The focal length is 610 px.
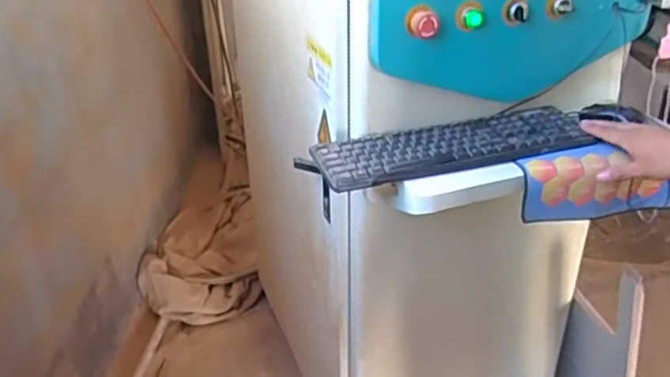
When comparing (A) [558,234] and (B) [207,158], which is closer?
(A) [558,234]

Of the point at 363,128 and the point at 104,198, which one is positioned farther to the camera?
the point at 104,198

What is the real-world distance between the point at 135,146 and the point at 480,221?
133.6 cm

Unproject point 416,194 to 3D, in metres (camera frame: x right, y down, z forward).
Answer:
(0.114, 0.008, 0.853)

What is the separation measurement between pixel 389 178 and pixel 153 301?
4.703ft

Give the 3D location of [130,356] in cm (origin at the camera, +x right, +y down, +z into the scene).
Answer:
(-64.9, 53.4, 194.3)

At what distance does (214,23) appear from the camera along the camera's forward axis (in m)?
2.733

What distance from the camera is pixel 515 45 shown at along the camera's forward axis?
0.933m

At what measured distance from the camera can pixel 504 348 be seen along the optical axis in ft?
4.459

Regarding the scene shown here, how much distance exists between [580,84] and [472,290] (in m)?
0.441

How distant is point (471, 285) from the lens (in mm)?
1210

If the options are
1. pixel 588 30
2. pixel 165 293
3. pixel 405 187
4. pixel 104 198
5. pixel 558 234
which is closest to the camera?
pixel 405 187

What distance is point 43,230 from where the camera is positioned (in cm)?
145.8

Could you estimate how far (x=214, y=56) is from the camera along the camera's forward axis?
2786 millimetres

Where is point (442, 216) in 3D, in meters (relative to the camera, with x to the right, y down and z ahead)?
(0.188, 0.049, 1.071)

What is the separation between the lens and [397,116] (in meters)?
0.960

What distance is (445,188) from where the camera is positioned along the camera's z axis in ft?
2.770

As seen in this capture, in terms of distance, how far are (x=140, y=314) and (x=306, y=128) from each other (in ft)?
3.874

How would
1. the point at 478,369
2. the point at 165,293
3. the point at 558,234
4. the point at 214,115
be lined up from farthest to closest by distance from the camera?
the point at 214,115 → the point at 165,293 → the point at 478,369 → the point at 558,234

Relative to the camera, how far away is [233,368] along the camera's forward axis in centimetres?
190.9

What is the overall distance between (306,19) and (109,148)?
105.5cm

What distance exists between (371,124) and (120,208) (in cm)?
124.2

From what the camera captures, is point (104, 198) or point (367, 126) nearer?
point (367, 126)
